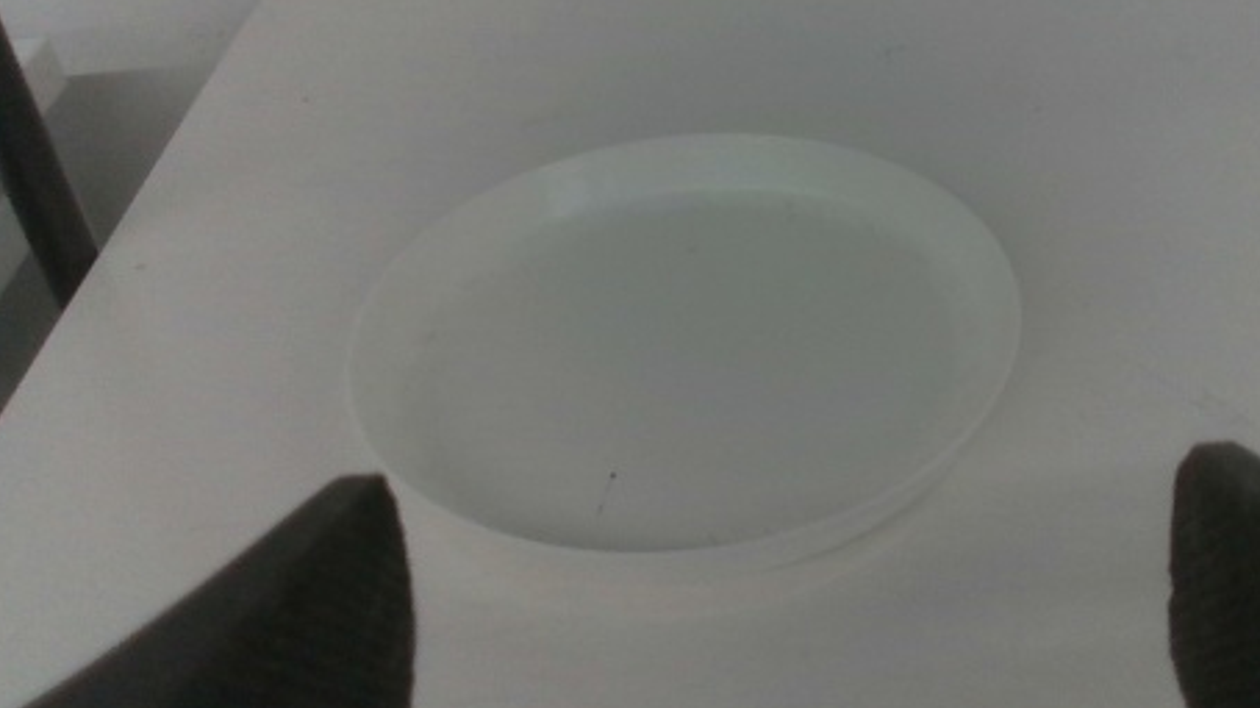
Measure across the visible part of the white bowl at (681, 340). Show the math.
True span ≈ 18.6 cm
Opposite edges: (364, 309), (1010, 378)
Span in the image = √((1010 − 364)² + (378 − 309)²) = 650 px
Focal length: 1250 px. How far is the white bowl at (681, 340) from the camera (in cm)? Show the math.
Distance from the camera = focal length × true span / span in the image = 1250 × 18.6 / 650 = 35.8 cm
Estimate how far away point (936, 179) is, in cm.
44.1
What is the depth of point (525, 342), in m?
0.37
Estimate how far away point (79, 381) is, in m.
0.38
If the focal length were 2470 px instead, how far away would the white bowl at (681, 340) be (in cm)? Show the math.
Distance from the camera = focal length × true span / span in the image = 2470 × 18.6 / 650 = 70.7 cm
